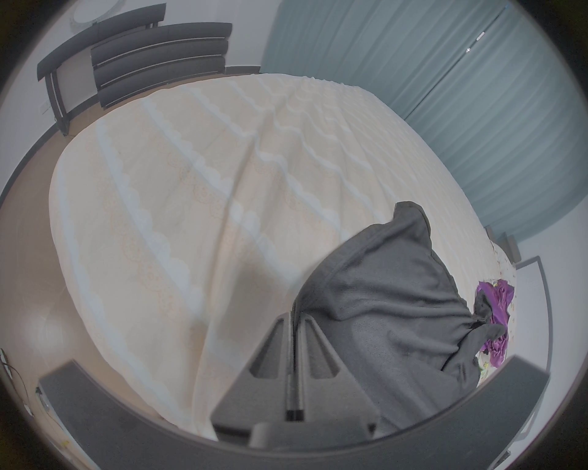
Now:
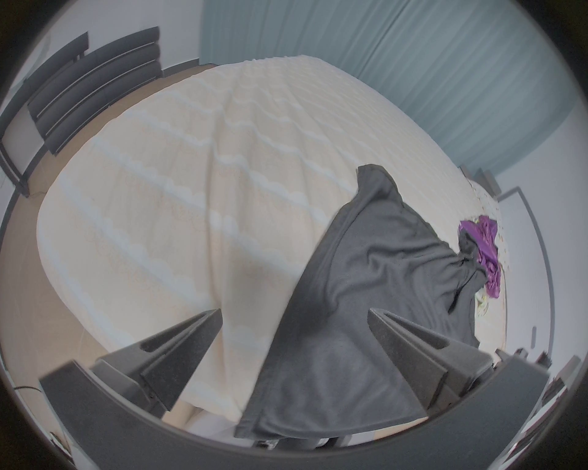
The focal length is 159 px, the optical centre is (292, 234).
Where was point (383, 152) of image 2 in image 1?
[420, 194]
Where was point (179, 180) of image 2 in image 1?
[211, 161]
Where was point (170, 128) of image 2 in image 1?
[218, 113]
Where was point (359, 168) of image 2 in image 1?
[398, 203]
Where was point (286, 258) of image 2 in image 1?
[302, 277]
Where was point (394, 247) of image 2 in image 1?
[417, 295]
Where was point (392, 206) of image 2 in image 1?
[424, 251]
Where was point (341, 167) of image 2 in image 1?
[378, 197]
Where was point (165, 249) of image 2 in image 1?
[172, 225]
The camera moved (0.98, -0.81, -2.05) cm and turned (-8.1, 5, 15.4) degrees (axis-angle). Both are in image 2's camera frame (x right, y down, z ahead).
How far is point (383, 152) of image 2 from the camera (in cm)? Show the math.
Same point in image 1: (420, 194)
Lens distortion: too large to triangulate
Depth: about 32.5 cm
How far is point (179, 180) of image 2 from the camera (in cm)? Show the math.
Same point in image 1: (211, 161)
Lens distortion: too large to triangulate
Depth: about 14.5 cm
